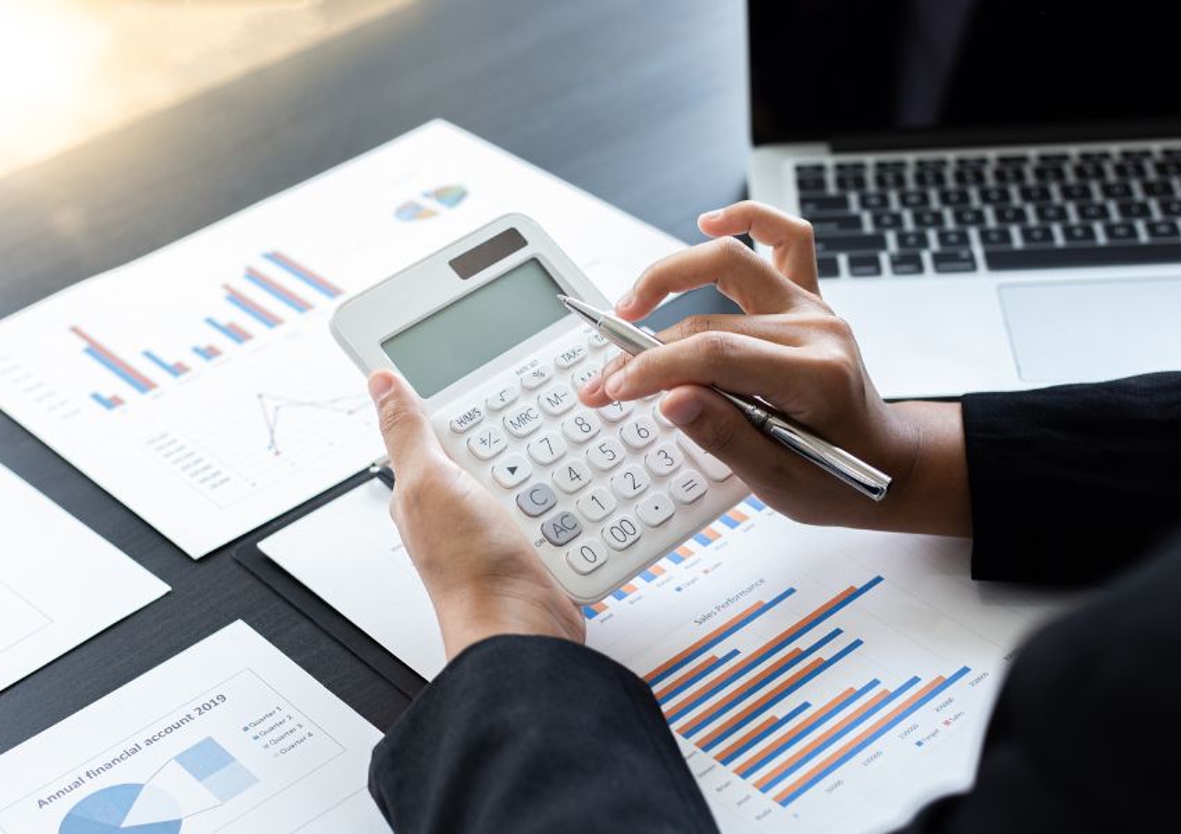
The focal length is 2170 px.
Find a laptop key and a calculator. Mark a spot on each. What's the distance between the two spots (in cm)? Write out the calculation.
Laptop key: at (849, 243), depth ≈ 99.2 cm
Calculator: at (535, 406), depth ≈ 83.2 cm
Offset across the image ≈ 15.8 cm
Depth offset = 99.2 − 83.2 = 16.0 cm
Distance = √(offset across the image² + depth offset²) = √(15.8² + 16.0²) = 22.5 cm
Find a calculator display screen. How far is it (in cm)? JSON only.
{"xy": [475, 328], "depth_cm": 85.2}
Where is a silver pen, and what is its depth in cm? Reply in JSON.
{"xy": [749, 409], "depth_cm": 79.2}
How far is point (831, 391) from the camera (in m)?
0.793
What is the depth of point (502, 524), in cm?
78.3
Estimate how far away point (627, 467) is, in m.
0.822
